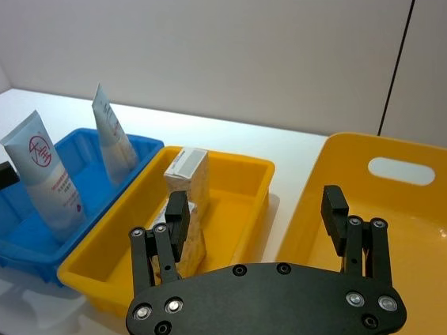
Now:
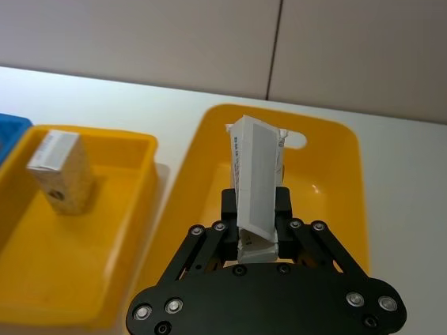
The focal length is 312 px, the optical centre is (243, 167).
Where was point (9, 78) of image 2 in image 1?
[144, 116]
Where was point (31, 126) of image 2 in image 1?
[163, 147]
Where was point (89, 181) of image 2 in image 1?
[205, 201]
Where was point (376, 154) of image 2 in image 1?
out of view
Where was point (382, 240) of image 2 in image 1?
out of view
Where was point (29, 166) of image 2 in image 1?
[166, 173]
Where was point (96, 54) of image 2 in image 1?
[217, 96]
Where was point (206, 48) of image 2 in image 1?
[320, 90]
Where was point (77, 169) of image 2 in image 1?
[200, 184]
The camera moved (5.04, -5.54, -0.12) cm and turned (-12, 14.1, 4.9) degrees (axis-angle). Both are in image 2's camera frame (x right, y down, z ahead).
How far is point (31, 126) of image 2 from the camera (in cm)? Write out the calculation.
Same point in image 1: (163, 147)
Lens distortion: small
With the camera's turn undone = (163, 147) rotated by (12, -14.1, -4.9) degrees = (64, 85)
Parallax in y = 85 - 126 = -41 px
Pixels from centre = 85 - 167 = -82 px
Depth = (focal length * move down - pixels from centre * move ahead) / parallax = (312 * (-5.54) - (-82) * (-0.12)) / (-41) = (-1728.48 - 9.84) / (-41) = -1738.32 / (-41) = 42.4 cm
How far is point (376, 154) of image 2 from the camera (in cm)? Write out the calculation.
Same point in image 1: out of view, so can't triangulate
Depth by eye: about 54.1 cm
